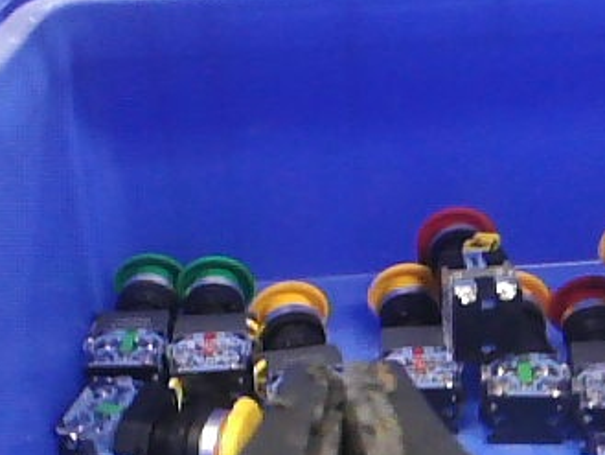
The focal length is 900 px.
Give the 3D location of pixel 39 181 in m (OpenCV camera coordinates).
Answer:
(-0.107, -0.019, 0.372)

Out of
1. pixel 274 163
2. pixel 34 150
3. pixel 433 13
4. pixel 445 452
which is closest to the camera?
pixel 445 452

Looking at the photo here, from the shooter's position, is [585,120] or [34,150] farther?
[585,120]

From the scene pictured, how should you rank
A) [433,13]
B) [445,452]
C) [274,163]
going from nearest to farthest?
[445,452], [433,13], [274,163]

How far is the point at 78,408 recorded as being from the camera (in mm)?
369

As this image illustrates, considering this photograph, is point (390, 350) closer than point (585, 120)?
Yes

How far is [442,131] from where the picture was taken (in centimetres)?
44.0

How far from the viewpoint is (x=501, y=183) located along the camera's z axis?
1.491 ft

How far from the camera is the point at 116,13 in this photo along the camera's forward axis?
411mm

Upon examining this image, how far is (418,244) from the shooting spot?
427 mm

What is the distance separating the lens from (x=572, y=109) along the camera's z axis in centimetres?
43.5

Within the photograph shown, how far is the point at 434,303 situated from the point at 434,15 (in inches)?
5.20

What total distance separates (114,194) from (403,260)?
15.3cm

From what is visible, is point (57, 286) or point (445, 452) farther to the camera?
point (57, 286)

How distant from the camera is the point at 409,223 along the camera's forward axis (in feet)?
1.531

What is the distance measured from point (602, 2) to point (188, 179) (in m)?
0.214

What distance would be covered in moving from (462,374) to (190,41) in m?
0.194

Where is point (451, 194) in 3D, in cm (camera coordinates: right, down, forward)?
(7.6, -1.7, 45.7)

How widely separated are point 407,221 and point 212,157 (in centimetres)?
10.6

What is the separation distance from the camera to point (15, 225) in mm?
343

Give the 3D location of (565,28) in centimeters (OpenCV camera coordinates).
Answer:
(12.2, -9.2, 41.5)

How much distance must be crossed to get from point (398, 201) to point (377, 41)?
0.086 metres

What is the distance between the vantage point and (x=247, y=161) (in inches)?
17.60
